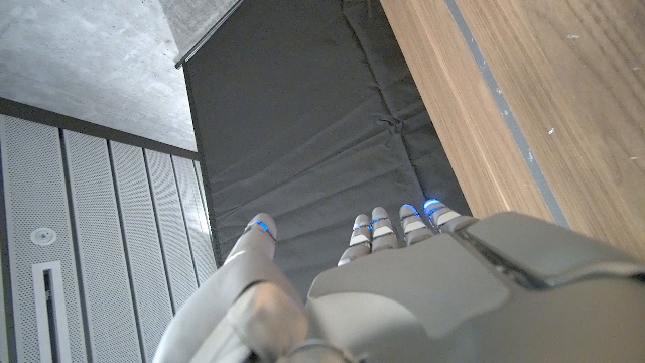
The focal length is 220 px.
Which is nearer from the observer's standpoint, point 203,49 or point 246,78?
point 246,78

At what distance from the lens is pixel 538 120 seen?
0.671ft

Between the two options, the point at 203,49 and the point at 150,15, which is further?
the point at 203,49

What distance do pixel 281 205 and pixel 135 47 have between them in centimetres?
94.7

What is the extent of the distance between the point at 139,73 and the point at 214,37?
428 mm

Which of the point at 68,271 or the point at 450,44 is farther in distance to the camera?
the point at 68,271

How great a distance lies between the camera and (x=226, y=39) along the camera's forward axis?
96.4cm

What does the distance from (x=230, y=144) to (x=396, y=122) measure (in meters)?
0.637

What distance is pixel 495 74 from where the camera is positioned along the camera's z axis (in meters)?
0.240

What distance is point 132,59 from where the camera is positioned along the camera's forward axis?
1.019m

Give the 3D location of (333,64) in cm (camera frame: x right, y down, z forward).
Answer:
(3.0, -37.8, 71.4)

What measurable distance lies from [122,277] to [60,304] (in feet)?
0.740

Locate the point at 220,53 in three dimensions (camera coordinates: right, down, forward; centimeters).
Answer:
(-45.0, -55.5, 97.2)

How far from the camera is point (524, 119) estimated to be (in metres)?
0.222

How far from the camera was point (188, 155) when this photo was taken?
1.807 metres

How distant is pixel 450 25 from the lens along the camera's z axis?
29.0 cm

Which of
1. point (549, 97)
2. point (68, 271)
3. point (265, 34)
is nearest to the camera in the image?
point (549, 97)

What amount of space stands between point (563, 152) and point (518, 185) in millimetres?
90

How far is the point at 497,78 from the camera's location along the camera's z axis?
24.0 centimetres

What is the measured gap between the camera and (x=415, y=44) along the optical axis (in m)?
0.439

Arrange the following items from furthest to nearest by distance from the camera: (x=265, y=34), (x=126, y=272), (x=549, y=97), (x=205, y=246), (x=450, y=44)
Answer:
(x=205, y=246) > (x=126, y=272) > (x=265, y=34) > (x=450, y=44) > (x=549, y=97)

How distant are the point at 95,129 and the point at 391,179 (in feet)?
5.330

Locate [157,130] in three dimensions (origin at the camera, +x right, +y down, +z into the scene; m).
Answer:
(-1.107, -0.380, 1.490)
